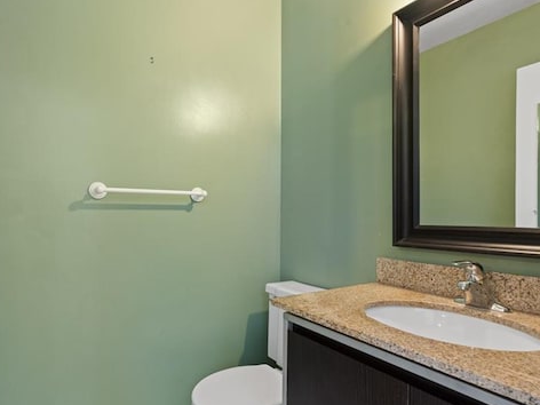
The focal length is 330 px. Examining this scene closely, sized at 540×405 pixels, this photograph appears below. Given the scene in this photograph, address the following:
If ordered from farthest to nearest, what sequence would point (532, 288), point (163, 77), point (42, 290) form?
point (163, 77) → point (42, 290) → point (532, 288)

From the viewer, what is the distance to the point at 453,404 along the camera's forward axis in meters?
0.59

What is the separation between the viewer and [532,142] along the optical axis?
0.96m

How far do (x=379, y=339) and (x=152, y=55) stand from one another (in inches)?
56.1

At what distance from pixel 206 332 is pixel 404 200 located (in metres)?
1.09

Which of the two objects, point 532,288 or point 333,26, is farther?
point 333,26

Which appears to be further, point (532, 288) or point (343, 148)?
point (343, 148)

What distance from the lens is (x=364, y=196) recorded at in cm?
136

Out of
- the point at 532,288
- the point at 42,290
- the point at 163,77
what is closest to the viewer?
the point at 532,288

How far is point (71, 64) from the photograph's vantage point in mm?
1252

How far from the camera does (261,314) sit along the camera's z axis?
175 cm

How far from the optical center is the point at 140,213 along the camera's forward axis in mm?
1400

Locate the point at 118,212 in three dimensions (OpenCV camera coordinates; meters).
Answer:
(-0.65, 0.04, 1.35)

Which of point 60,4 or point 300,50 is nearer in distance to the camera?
point 60,4

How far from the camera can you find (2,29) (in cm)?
112

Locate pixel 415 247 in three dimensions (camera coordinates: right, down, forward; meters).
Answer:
(0.50, 0.16, 1.17)

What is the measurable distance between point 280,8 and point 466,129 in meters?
1.27

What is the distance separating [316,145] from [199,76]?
661 mm

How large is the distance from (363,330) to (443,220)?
57cm

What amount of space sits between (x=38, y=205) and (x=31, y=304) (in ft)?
1.24

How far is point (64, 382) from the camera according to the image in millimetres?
1226

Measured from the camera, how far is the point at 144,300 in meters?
1.41

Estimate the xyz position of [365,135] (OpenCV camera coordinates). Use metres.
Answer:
(0.39, -0.27, 1.37)
